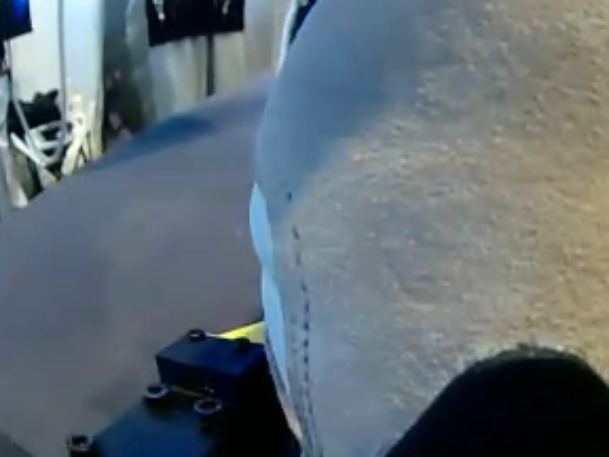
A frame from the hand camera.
depth check: pixel (127, 282) beyond the shoe @ (487, 180)?
1: No
2: Yes
2
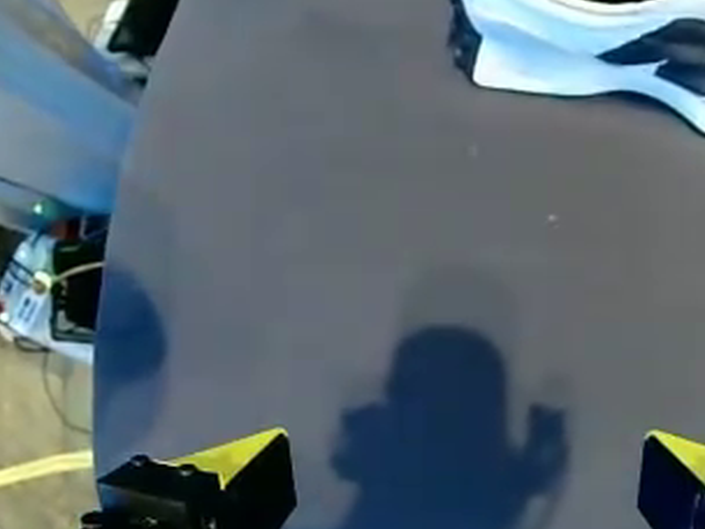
depth check: pixel (84, 425) beyond pixel (469, 256)?
1: No
2: Yes
2
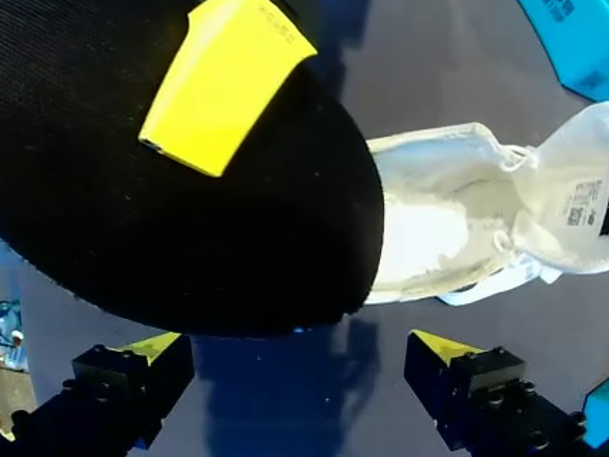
depth check: the shoe @ (465, 219) beyond the insole @ (110, 161)?
1: Yes
2: No
1
